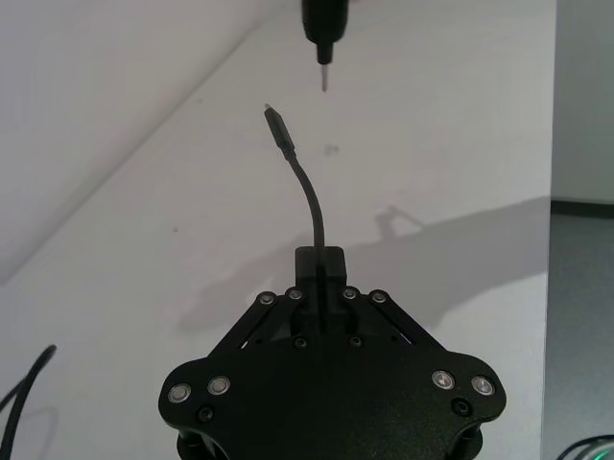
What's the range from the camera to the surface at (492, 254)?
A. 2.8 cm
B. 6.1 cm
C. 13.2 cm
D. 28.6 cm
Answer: D
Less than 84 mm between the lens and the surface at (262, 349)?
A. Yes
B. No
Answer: B
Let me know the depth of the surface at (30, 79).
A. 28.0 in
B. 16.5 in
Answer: B
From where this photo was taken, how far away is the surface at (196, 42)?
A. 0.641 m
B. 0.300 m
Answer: A
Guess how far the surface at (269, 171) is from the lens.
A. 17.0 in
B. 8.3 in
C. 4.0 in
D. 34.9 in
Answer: A
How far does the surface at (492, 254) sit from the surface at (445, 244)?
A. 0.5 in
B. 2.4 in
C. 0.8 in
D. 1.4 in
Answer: D
